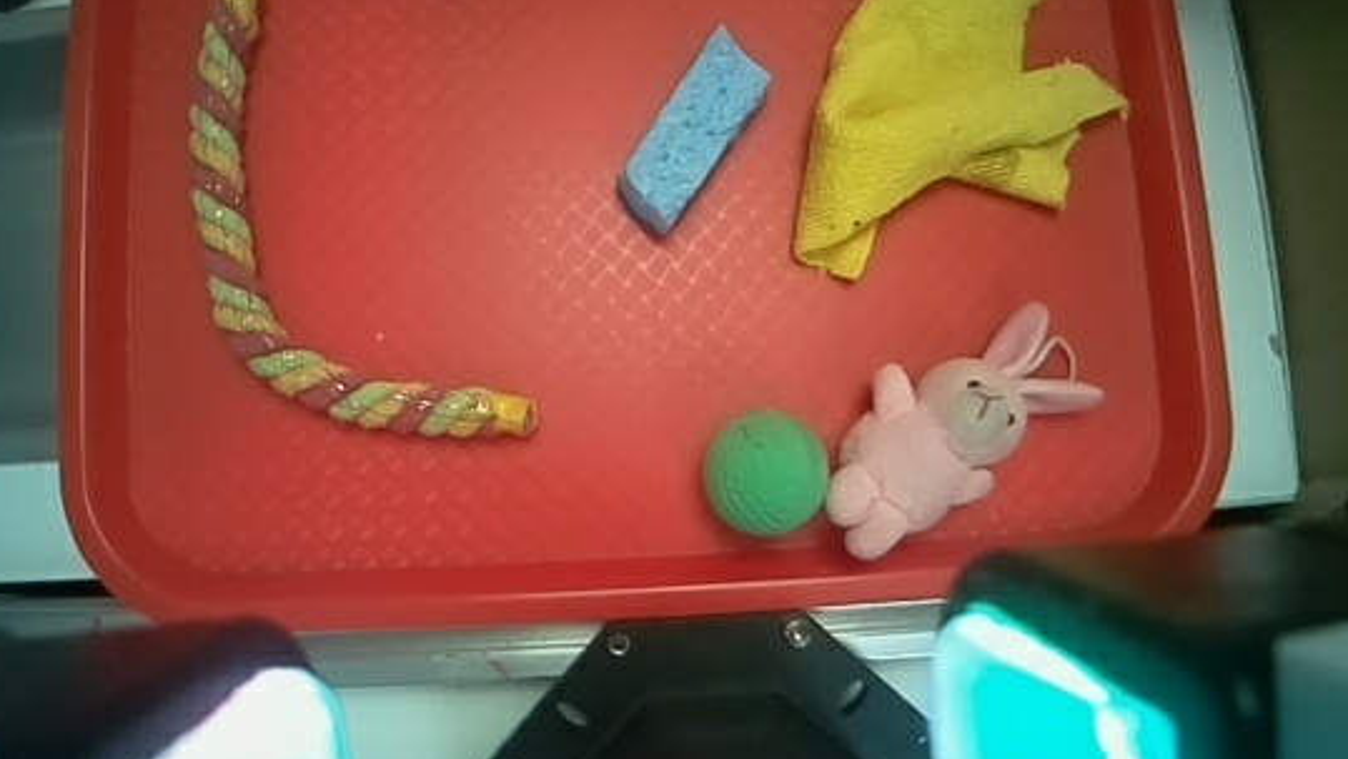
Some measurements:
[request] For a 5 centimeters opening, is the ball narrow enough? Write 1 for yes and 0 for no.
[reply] 1
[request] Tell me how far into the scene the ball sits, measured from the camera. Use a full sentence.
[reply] From the viewpoint of this photo, the ball is 25.5 centimeters away.
